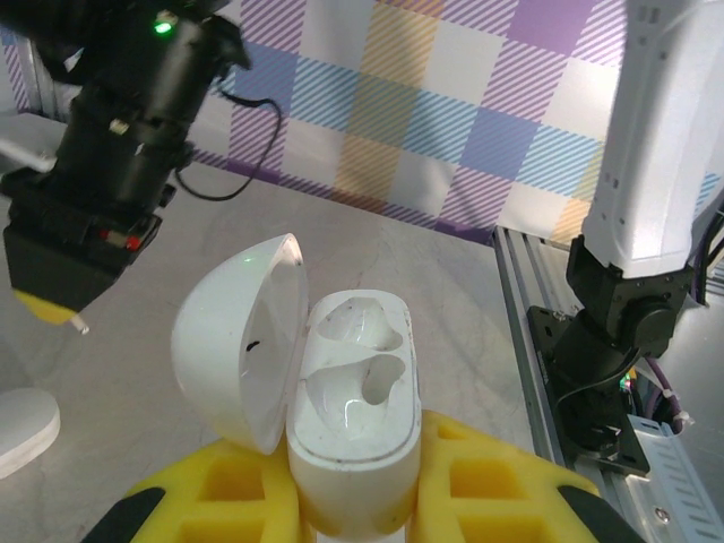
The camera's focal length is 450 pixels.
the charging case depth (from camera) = 71 millimeters.
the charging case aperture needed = 44 millimeters.
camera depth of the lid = 58 millimeters.
